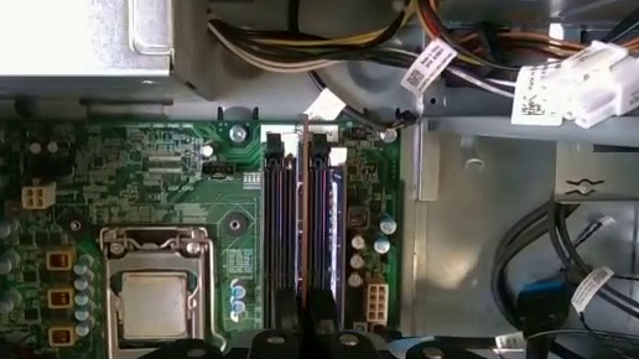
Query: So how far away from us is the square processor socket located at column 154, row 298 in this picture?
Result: 0.230 meters
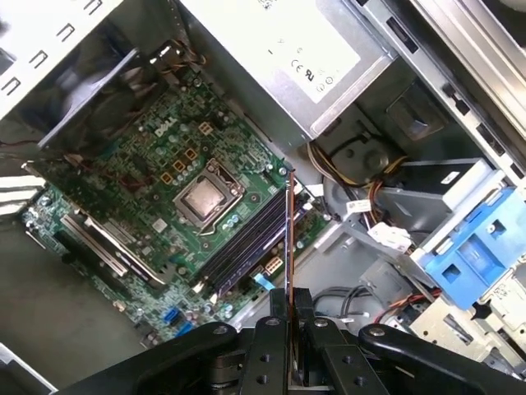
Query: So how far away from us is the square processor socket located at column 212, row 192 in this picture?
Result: 0.353 meters
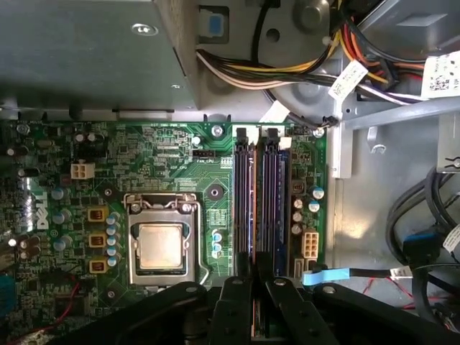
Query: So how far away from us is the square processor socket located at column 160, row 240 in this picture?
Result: 0.200 meters
